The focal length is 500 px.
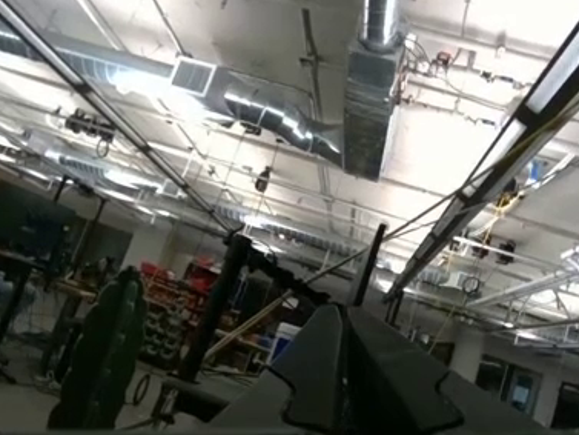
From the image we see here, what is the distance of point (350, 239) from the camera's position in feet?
15.829

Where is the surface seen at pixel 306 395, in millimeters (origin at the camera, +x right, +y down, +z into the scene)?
(2, 24, 65)

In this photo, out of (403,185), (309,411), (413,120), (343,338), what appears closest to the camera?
(309,411)

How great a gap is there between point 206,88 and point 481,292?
2949 millimetres

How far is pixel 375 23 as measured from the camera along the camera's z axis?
2.349 metres

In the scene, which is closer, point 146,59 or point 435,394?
point 435,394

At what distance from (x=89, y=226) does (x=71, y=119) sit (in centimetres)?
103.3

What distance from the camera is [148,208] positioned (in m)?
4.834

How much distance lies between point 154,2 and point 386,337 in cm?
349.6

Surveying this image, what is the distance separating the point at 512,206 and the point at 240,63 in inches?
91.22

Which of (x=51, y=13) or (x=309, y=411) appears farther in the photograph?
(x=51, y=13)

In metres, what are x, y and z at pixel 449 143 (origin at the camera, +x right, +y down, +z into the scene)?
(1.080, -0.494, 3.370)

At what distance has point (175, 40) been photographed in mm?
3486

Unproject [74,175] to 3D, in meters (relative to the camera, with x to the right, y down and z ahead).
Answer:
(-2.065, -0.393, 4.844)

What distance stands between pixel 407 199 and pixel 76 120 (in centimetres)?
318.8

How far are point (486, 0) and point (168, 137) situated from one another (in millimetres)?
3369

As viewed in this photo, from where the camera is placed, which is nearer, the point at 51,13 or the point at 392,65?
the point at 392,65

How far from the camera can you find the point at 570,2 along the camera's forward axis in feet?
7.047

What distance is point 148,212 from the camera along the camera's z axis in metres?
4.826

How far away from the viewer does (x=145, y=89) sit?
3636mm

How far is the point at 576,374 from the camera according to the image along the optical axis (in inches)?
164.36

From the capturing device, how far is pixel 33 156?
4.874 m

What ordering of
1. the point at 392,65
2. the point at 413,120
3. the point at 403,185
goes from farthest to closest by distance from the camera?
the point at 403,185, the point at 413,120, the point at 392,65
